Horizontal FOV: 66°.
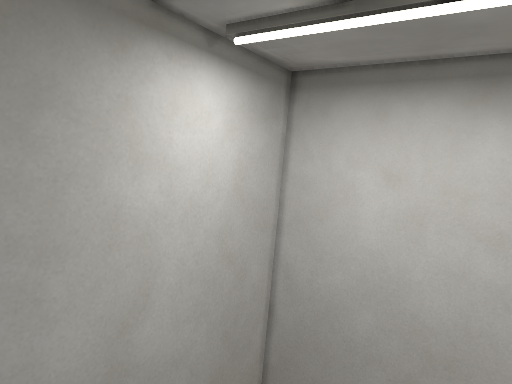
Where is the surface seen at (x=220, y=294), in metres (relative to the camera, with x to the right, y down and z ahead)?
(-0.156, 0.450, 1.716)

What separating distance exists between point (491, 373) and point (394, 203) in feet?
2.368

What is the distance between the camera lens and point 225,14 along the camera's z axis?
4.351 feet

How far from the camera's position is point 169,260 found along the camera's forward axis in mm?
1454

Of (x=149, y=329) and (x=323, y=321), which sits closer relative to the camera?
(x=149, y=329)

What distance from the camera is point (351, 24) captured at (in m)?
1.151

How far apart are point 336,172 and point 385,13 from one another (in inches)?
33.17

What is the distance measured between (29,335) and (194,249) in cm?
63.4

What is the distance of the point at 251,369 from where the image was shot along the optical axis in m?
1.981

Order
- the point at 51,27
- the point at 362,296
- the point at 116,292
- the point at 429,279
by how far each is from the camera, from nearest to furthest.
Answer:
the point at 51,27 → the point at 116,292 → the point at 429,279 → the point at 362,296

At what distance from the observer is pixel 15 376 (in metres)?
1.053

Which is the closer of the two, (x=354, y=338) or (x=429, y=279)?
(x=429, y=279)

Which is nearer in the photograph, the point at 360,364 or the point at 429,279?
the point at 429,279

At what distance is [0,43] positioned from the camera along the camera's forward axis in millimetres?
941

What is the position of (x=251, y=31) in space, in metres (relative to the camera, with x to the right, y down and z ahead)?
(-0.016, -0.555, 1.352)

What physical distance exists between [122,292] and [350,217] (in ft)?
3.369

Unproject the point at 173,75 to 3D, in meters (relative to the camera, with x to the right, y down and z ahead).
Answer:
(-0.290, -0.410, 1.375)

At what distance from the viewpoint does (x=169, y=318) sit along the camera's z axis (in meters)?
1.486

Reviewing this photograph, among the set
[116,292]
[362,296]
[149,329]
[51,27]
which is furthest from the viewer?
[362,296]

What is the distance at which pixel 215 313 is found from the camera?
1703mm

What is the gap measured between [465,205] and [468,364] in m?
0.610

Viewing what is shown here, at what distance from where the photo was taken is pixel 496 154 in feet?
4.770

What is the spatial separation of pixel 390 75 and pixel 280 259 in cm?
101.7
